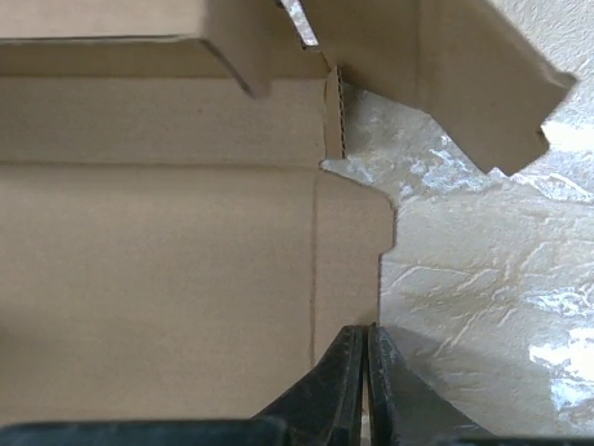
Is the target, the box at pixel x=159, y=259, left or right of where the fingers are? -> Left
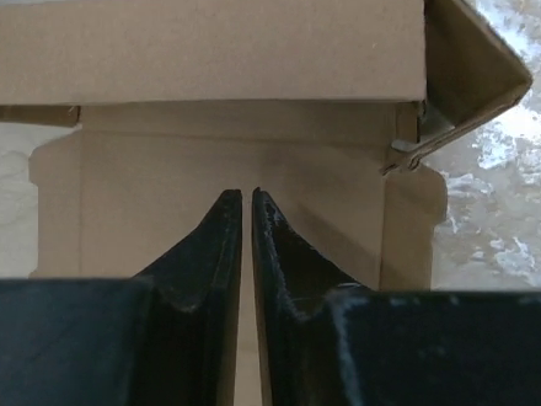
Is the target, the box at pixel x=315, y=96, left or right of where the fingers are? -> Right
